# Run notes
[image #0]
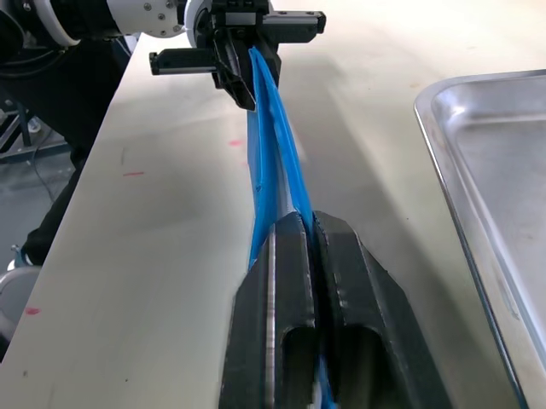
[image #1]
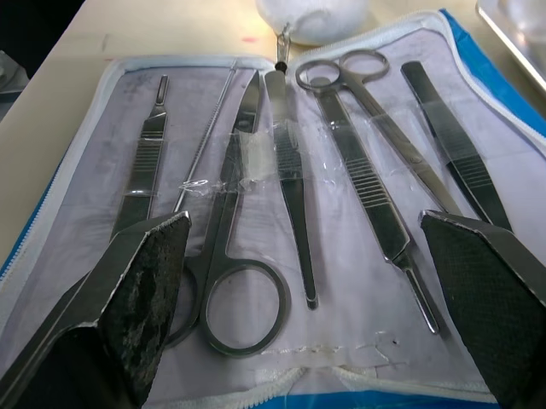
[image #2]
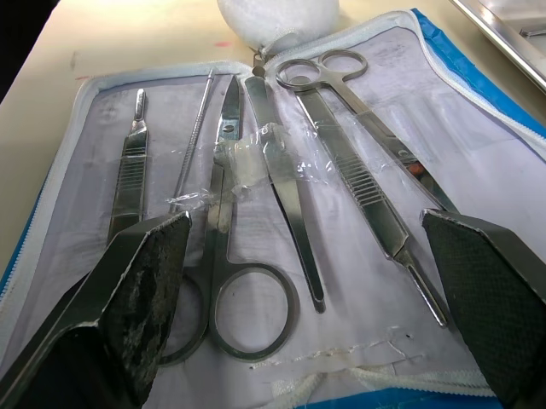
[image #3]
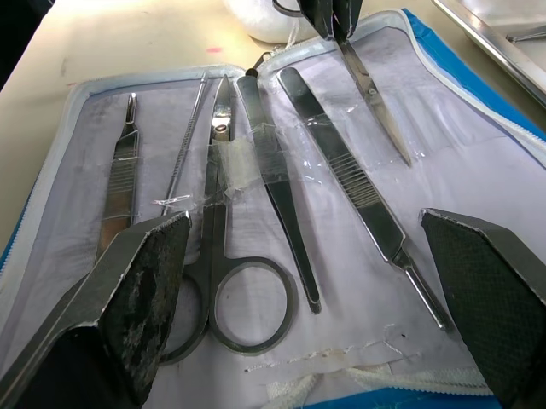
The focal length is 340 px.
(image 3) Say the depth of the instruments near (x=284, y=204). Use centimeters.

10.9cm

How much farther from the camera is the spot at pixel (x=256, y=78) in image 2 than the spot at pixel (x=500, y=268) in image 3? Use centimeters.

8.7cm

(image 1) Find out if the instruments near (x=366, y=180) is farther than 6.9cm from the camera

yes

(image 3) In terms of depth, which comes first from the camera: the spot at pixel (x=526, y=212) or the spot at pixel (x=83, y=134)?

the spot at pixel (x=526, y=212)

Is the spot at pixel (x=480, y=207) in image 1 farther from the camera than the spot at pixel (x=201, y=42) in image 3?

no

